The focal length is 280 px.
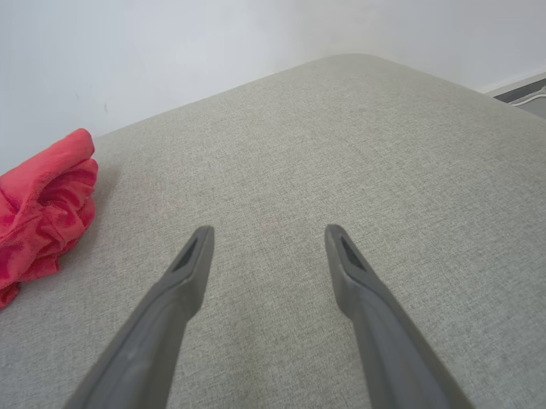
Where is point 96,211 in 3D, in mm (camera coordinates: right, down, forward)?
(-139, 6, 223)

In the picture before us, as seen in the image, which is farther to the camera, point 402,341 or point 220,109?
point 220,109

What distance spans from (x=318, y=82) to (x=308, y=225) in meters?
0.223

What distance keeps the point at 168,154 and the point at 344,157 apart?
0.162 meters

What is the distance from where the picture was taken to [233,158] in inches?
9.28

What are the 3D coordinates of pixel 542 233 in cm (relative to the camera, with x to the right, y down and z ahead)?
(14.1, 1.5, 13.9)

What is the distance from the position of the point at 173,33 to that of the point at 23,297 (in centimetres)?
45.4

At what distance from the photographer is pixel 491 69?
0.658 m

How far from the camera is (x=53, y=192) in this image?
0.187 meters

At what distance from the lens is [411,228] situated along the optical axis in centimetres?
15.8

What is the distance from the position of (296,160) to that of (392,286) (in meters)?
0.117

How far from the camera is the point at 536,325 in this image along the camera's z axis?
0.370ft

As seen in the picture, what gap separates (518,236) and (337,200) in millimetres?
98

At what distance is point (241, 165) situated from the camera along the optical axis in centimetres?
22.6

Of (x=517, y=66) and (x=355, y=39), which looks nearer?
(x=355, y=39)

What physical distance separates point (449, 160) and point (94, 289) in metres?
0.245

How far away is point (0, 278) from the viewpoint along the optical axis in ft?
0.526

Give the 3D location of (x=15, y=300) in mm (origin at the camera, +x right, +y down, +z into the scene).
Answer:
(-165, 62, 177)

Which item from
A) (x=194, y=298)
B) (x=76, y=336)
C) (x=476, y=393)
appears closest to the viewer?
(x=194, y=298)

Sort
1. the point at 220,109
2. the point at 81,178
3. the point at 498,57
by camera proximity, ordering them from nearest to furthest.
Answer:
the point at 81,178, the point at 220,109, the point at 498,57

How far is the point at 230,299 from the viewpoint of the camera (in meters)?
0.151

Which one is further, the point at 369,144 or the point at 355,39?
the point at 355,39

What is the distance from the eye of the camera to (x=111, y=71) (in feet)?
1.566
